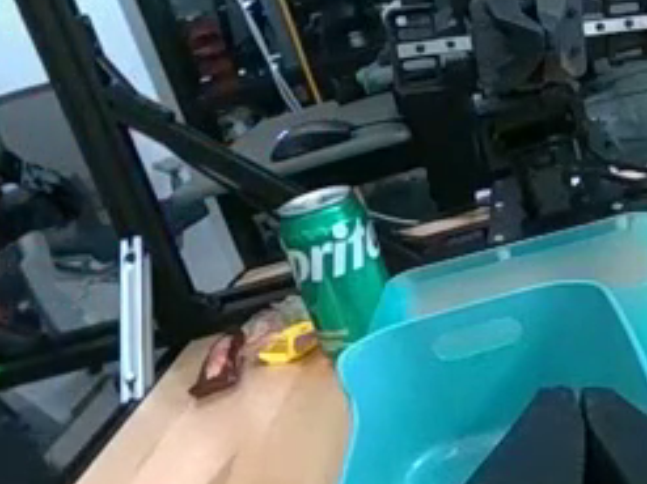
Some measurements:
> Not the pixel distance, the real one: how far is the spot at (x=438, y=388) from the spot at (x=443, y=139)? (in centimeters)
76.6
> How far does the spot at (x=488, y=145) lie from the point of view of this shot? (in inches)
28.1
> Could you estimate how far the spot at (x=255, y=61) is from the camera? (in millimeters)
3903
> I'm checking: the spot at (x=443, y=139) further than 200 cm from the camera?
No.
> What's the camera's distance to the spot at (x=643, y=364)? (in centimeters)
32.8
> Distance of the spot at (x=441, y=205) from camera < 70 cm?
No.
